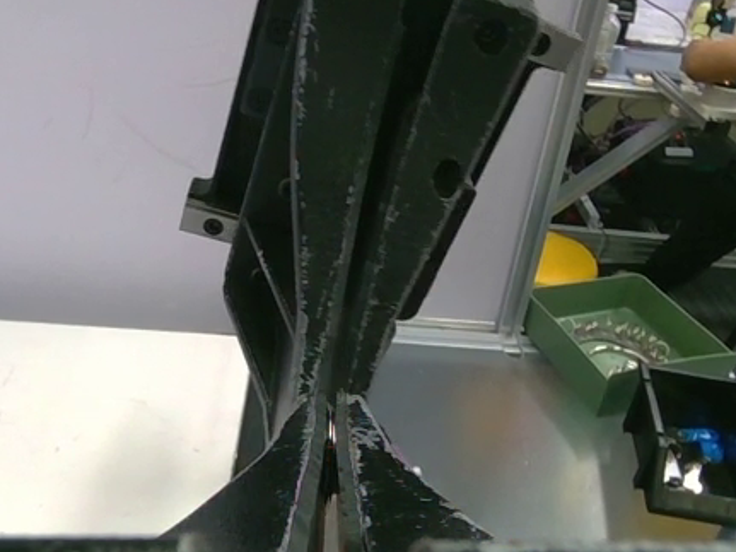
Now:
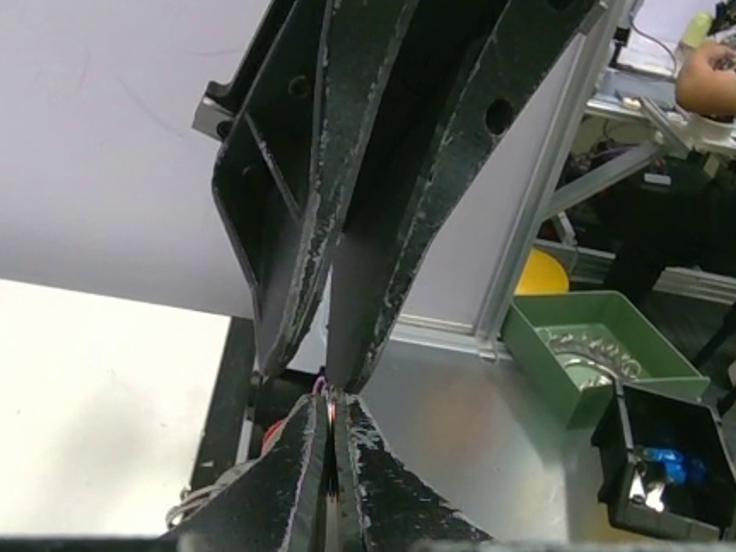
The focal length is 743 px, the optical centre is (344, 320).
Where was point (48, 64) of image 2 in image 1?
[55, 111]
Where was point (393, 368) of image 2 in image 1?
[416, 371]
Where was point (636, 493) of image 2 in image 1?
[671, 475]
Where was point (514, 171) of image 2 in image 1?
[519, 166]
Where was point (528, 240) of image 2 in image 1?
[542, 231]
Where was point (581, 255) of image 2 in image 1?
[608, 237]
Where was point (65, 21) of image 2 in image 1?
[67, 69]
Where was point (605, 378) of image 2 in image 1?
[633, 362]
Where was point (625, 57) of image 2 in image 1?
[634, 32]
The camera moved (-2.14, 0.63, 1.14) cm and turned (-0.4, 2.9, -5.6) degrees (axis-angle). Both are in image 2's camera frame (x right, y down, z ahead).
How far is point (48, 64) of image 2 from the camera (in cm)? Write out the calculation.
In image 1: (55, 111)
Lens distortion: small
Corrected for the turn = (55, 111) rotated by (0.4, -2.9, 5.6) degrees = (33, 71)
Shift in x = 33 − 48 = -15 px
Pixels from centre = 33 − 344 = -311 px
Depth = (focal length × move right − pixels from centre × move ahead) ÷ shift = (743 × (-2.14) − (-311) × 1.14) ÷ (-15) = (-1590.02 − (-354.54)) ÷ (-15) = -1235.48 ÷ (-15) = 82.4 cm
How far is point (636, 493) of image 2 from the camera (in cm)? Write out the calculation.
In image 1: (671, 475)
Lens distortion: small
Corrected for the turn = (671, 475) rotated by (0.4, -2.9, 5.6) degrees = (611, 495)
Shift in x = 611 − 636 = -25 px
Pixels from centre = 611 − 344 = 267 px
Depth = (focal length × move right − pixels from centre × move ahead) ÷ shift = (743 × (-2.14) − 267 × 1.14) ÷ (-25) = (-1590.02 − 304.38) ÷ (-25) = -1894.4 ÷ (-25) = 75.8 cm
